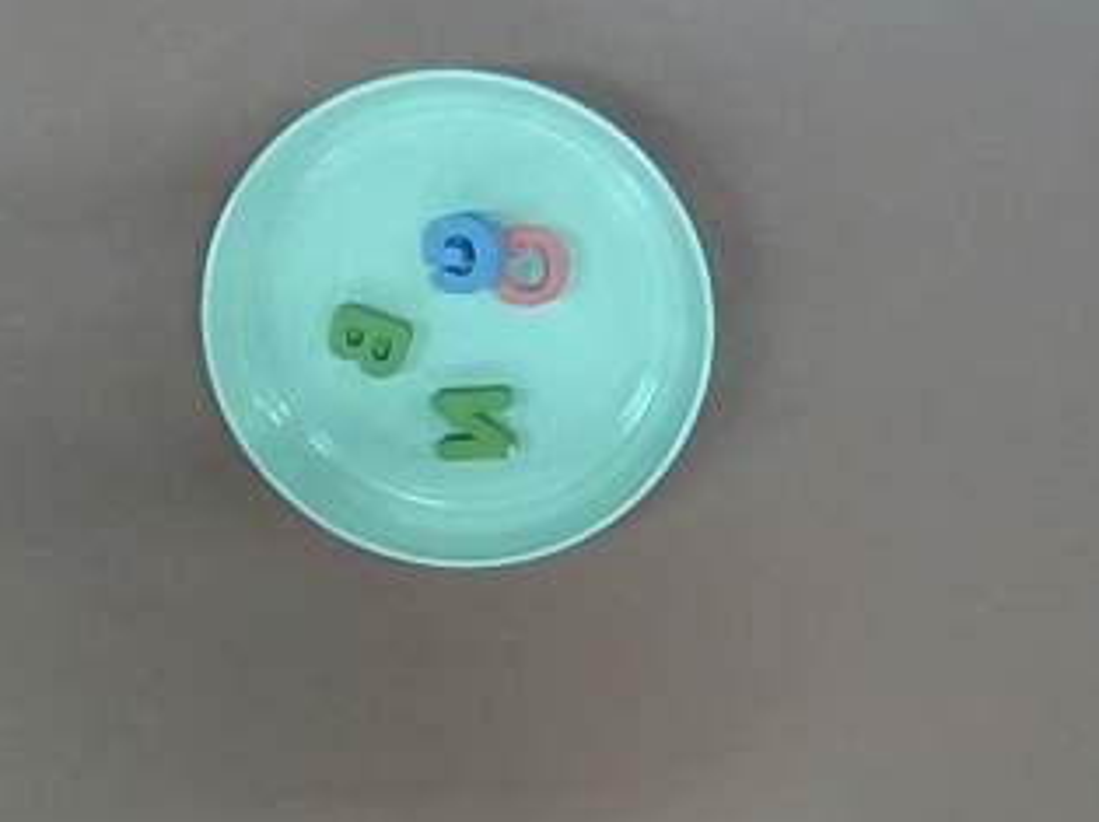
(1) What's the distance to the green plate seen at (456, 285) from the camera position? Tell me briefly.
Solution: 53.2 cm.
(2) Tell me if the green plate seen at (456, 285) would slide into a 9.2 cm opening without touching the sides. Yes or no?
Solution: No.
